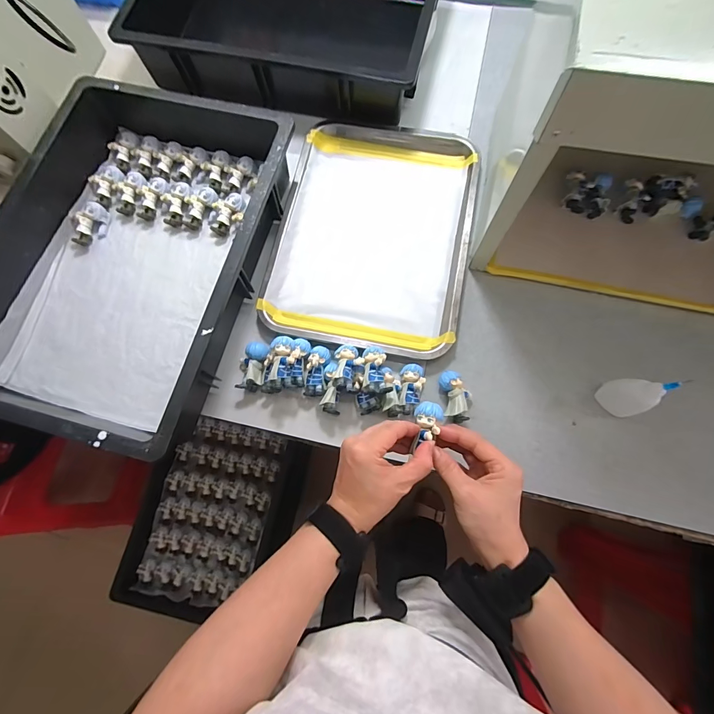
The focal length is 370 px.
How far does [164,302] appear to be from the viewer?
507mm

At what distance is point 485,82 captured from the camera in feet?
1.95

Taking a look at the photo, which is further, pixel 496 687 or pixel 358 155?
pixel 358 155

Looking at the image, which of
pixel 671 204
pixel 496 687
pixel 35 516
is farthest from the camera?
pixel 35 516

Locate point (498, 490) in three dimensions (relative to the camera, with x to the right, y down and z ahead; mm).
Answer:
(123, 116, 318)

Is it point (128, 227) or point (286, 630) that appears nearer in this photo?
point (286, 630)

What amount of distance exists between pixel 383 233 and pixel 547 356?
0.937 feet

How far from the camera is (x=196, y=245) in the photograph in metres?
0.53

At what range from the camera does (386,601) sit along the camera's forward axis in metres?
0.34

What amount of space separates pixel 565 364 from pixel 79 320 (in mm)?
652

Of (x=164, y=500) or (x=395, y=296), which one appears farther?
(x=164, y=500)

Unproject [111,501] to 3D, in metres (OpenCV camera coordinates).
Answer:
(-0.653, 0.384, 0.977)

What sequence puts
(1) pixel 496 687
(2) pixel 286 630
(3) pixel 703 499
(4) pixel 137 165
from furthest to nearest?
(4) pixel 137 165, (3) pixel 703 499, (2) pixel 286 630, (1) pixel 496 687

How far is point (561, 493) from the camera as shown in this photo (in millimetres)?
433

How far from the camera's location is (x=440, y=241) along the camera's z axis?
52.2cm

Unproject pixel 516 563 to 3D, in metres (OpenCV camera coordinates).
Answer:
(0.130, 0.170, 0.301)

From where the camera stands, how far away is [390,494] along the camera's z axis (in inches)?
12.77

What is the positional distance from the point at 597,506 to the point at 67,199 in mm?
797

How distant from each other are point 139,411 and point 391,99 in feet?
1.82

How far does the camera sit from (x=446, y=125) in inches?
22.37

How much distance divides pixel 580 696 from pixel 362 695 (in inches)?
6.02

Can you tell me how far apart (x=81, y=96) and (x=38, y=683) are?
1628 mm

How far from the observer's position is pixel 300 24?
0.65 metres
